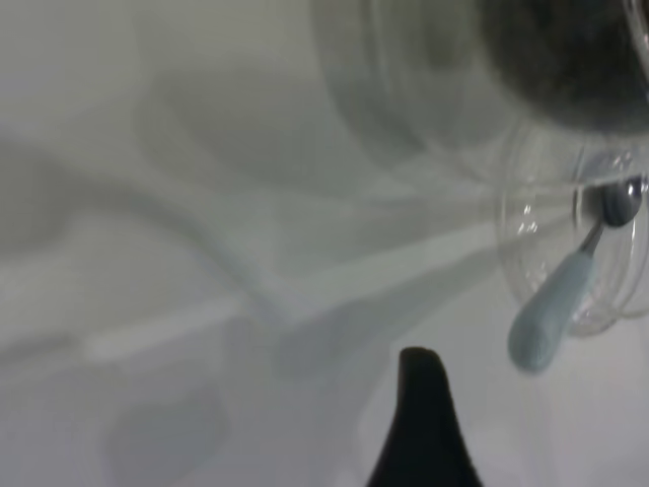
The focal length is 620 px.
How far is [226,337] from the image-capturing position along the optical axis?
164 mm

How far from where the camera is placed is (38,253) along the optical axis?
137 mm

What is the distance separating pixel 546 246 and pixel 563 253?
1.1 centimetres

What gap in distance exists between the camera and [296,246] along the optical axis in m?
0.176

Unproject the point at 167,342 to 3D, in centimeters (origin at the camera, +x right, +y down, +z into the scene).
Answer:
(-4.0, 2.3, 15.4)

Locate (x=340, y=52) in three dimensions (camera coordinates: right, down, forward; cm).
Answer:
(0.3, -5.8, 18.4)

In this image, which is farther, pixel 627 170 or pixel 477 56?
pixel 627 170

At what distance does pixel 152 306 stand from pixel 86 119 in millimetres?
46

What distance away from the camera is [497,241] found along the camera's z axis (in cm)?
22.6

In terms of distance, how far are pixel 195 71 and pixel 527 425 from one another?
0.176 metres

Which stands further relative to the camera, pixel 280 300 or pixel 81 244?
pixel 280 300

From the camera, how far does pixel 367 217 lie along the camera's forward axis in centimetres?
19.1

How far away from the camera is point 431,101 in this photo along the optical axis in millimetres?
206

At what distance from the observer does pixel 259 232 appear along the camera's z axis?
0.554ft

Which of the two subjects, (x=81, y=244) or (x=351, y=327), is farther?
(x=351, y=327)

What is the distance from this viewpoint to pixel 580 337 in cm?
25.8

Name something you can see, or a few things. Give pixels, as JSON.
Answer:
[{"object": "coffee cup", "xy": [487, 81]}]

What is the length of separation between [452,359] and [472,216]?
0.050 m
